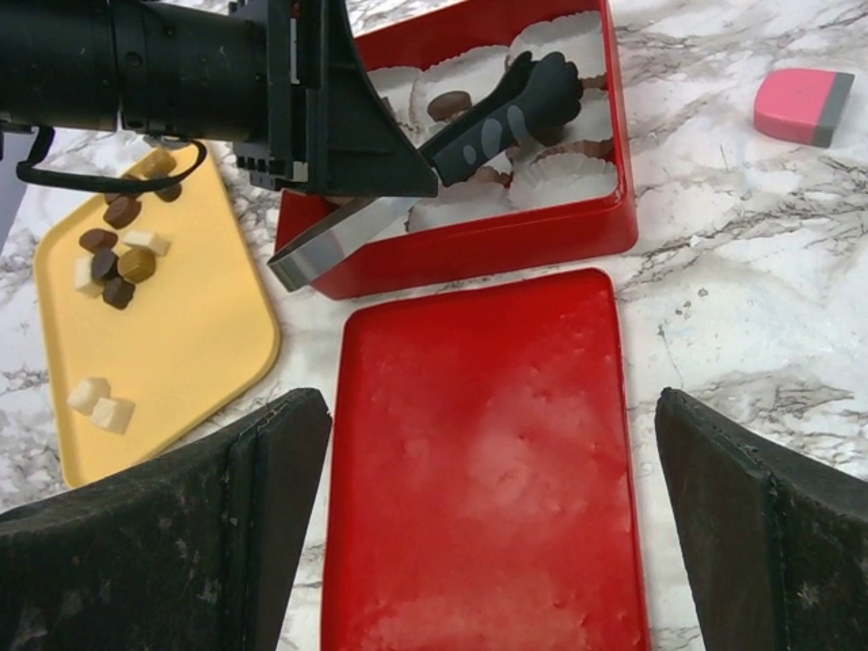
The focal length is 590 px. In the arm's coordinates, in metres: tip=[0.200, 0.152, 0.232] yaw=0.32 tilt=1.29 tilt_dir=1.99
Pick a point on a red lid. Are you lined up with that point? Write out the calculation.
Red lid: pixel (487, 461)
Going straight down, the gripper lands at: (630, 501)
Gap right in the image ≈ -0.089 m
Gap up in the image ≈ 0.030 m
Image right, in the arm's axes = (cos(yaw), sin(yaw)) = (cos(0.32), sin(0.32)) = (0.949, 0.315)
Image up, in the arm's axes = (-sin(yaw), cos(yaw)) = (-0.315, 0.949)
Move = gap right × image right + gap up × image up = -0.089 × (0.949, 0.315) + 0.030 × (-0.315, 0.949) = (-0.094, 0.000) m
Target = tip + move = (0.200, 0.152) + (-0.094, 0.000) = (0.106, 0.152) m
Length of the move = √((-0.094)² + 0.000²) = 0.094 m
Lined up (within 0.02 m)? 0.094 ≥ 0.02, so no
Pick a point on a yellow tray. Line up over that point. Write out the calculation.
Yellow tray: pixel (202, 353)
Going straight down, the gripper lands at: (630, 501)
Gap right in the image ≈ -0.342 m
Gap up in the image ≈ 0.133 m
Image right, in the arm's axes = (cos(yaw), sin(yaw)) = (cos(0.32), sin(0.32)) = (0.949, 0.315)
Image up, in the arm's axes = (-sin(yaw), cos(yaw)) = (-0.315, 0.949)
Move = gap right × image right + gap up × image up = -0.342 × (0.949, 0.315) + 0.133 × (-0.315, 0.949) = (-0.366, 0.018) m
Target = tip + move = (0.200, 0.152) + (-0.366, 0.018) = (-0.166, 0.170) m
Length of the move = √((-0.366)² + 0.018²) = 0.366 m
Lined up already (within 0.02 m)? 0.366 ≥ 0.02, so no
